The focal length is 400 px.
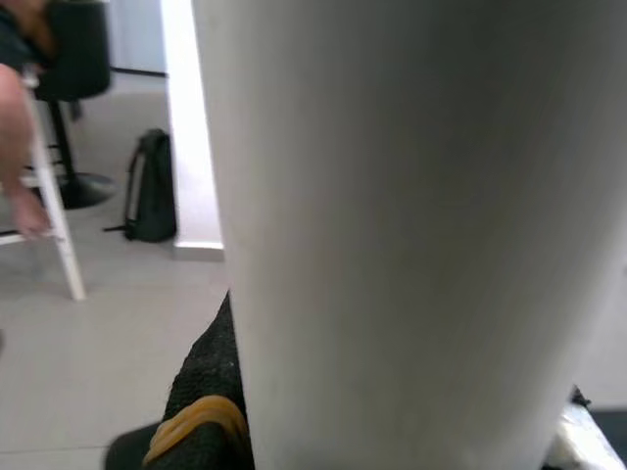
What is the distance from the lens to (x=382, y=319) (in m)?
0.055

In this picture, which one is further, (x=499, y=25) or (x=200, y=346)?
(x=200, y=346)

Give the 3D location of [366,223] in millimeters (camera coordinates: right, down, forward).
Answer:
(7, -1, 53)

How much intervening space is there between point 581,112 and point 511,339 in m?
0.031

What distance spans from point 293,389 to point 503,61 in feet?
0.174

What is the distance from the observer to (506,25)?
46 millimetres

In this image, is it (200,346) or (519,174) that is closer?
(519,174)

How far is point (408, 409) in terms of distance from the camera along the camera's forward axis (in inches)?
2.27

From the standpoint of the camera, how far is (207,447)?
2.47 inches

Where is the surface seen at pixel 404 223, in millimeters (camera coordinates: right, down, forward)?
(12, -1, 52)

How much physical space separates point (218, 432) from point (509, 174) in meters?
0.059

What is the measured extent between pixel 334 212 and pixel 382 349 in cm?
2.1

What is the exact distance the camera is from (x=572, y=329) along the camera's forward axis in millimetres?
58

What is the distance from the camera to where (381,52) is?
0.159ft

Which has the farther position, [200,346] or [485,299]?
[200,346]

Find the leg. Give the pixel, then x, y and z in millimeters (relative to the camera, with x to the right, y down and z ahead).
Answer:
[411, 224], at (13, -1, 52)

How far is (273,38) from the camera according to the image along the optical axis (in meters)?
0.051

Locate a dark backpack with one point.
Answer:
[153, 186]

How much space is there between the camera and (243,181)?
2.27 inches
